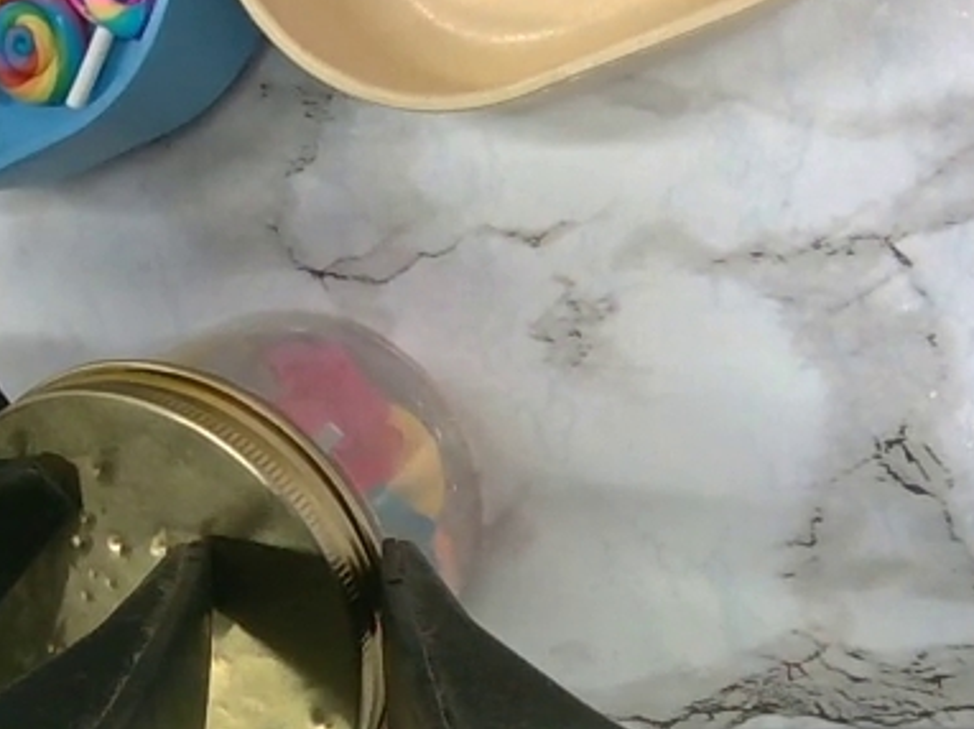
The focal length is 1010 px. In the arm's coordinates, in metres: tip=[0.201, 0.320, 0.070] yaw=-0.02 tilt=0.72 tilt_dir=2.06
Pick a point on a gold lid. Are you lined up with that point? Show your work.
Gold lid: at (184, 460)
Going straight down, the gripper lands at: (300, 570)
Offset right in the image ≈ -0.015 m
Offset up in the image ≈ 0.018 m
Image right, in the arm's axes = (cos(yaw), sin(yaw)) = (cos(-0.02), sin(-0.02)) = (1.000, -0.020)
Image up, in the arm's axes = (-sin(yaw), cos(yaw)) = (0.020, 1.000)
Move = offset right × image right + offset up × image up = -0.015 × (1.000, -0.020) + 0.018 × (0.020, 1.000) = (-0.015, 0.018) m
Target = tip + move = (0.201, 0.320) + (-0.015, 0.018) = (0.186, 0.338) m
Distance to move = √((-0.015)² + 0.018²) = 0.023 m
Lined up (within 0.02 m)? 0.023 ≥ 0.02, so no
